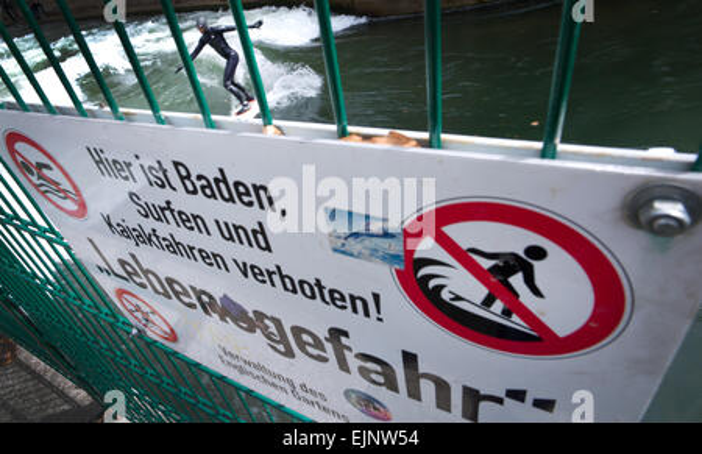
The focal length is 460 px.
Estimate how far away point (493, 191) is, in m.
0.268
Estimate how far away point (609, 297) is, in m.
0.274
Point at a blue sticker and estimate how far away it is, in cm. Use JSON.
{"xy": [365, 237], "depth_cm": 33.1}
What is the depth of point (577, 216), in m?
0.258
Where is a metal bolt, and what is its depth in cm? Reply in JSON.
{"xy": [665, 217], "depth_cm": 23.1}
